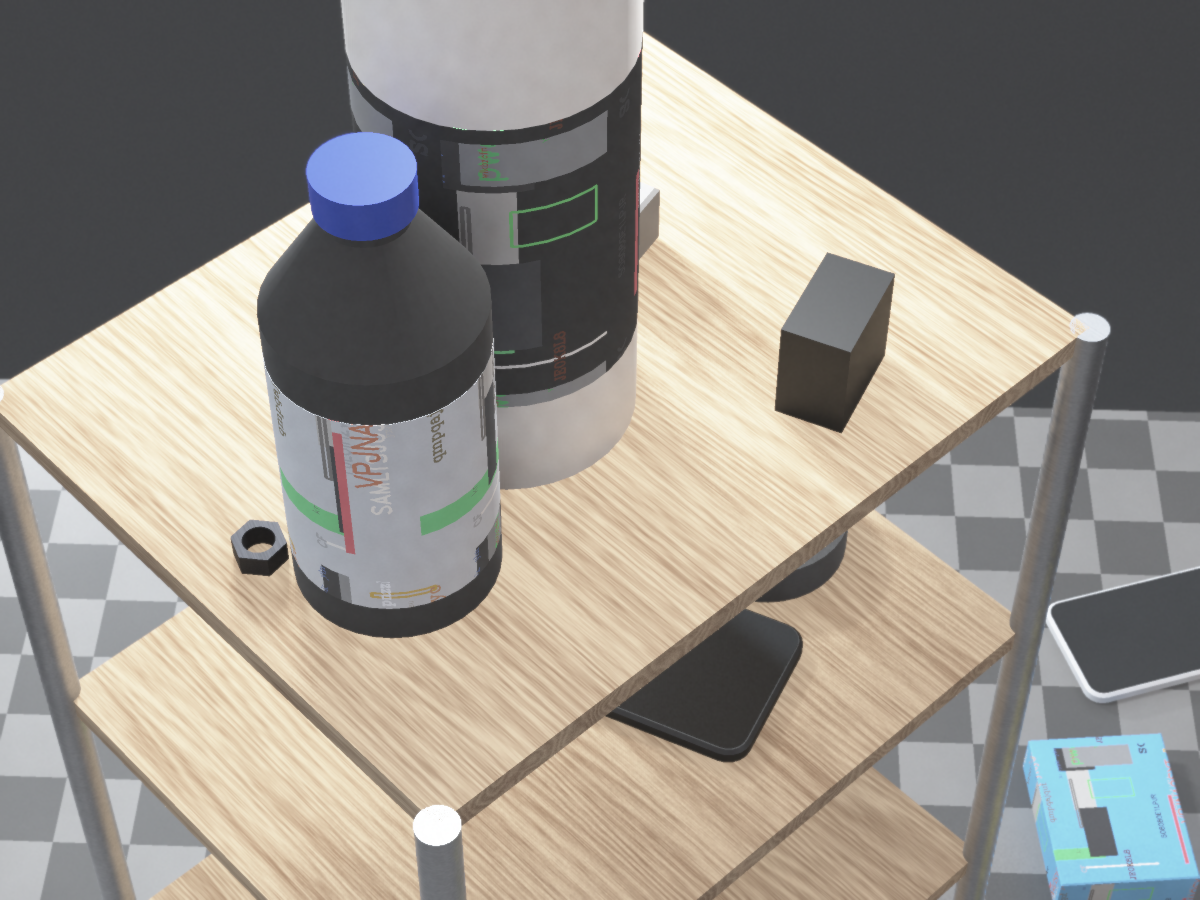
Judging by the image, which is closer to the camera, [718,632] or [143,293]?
[718,632]

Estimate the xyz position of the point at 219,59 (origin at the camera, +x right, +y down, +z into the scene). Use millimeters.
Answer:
(-467, -479, 3002)

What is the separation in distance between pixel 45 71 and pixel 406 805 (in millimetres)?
2405

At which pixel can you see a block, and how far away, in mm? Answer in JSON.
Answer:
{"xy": [833, 342], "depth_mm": 800}

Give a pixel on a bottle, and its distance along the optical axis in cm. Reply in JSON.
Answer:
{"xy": [383, 400], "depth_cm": 68.8}

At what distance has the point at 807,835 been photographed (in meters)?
1.118

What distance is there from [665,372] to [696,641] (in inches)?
4.39

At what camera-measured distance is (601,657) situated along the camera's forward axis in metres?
0.763

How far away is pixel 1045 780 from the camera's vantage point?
4.340 feet

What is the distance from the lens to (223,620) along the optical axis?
2.536ft

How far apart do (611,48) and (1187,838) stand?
0.750 m

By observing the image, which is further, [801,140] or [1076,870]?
[1076,870]

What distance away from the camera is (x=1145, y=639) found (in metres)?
1.409

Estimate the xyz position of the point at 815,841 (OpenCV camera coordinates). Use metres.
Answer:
(0.098, 0.179, 1.116)

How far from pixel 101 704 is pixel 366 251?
351 millimetres

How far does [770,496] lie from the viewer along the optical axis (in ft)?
2.650

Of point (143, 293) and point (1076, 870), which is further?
point (143, 293)

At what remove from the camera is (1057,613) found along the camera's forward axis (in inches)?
55.97

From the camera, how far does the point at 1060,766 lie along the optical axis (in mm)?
1329
